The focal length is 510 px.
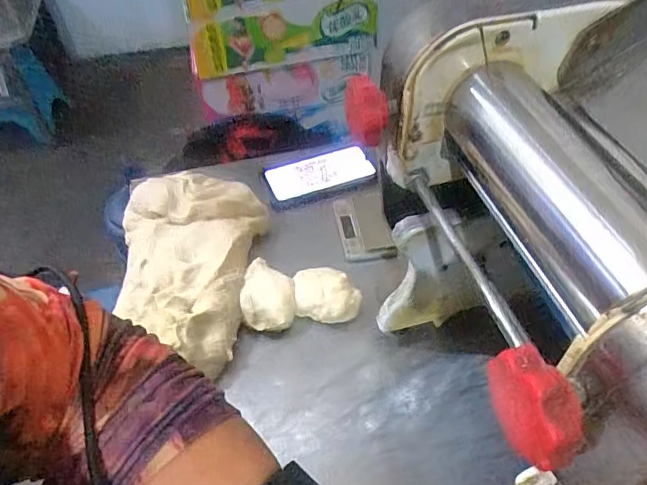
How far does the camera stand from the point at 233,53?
1.012 m

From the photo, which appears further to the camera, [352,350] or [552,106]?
[352,350]

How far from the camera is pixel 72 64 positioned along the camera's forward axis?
1.848m

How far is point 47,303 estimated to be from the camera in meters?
0.270

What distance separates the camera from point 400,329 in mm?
569

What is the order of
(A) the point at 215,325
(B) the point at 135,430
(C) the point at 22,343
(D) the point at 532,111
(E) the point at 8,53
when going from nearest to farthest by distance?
(C) the point at 22,343, (B) the point at 135,430, (D) the point at 532,111, (A) the point at 215,325, (E) the point at 8,53

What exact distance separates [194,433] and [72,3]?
1746 mm

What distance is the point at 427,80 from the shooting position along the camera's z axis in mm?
321

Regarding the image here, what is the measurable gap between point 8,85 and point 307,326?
6.162ft

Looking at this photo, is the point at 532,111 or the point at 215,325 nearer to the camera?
the point at 532,111

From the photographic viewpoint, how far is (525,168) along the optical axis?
399 mm

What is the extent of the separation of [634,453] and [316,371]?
0.386m

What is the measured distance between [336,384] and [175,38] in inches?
25.94

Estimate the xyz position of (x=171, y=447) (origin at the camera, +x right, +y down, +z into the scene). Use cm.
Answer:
(-7.9, 10.6, 26.2)

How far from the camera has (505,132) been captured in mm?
369

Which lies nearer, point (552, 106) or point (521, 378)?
point (521, 378)

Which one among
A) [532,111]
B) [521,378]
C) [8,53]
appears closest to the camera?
[521,378]

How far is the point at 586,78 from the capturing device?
0.348 meters

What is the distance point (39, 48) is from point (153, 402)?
2047mm

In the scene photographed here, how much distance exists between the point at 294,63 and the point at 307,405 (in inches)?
30.37

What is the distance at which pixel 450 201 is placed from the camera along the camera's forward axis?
0.430 m

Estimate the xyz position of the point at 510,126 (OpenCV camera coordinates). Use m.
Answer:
(0.135, -0.084, 0.367)

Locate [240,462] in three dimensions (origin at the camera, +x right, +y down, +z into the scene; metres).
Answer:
(-0.045, 0.119, 0.273)
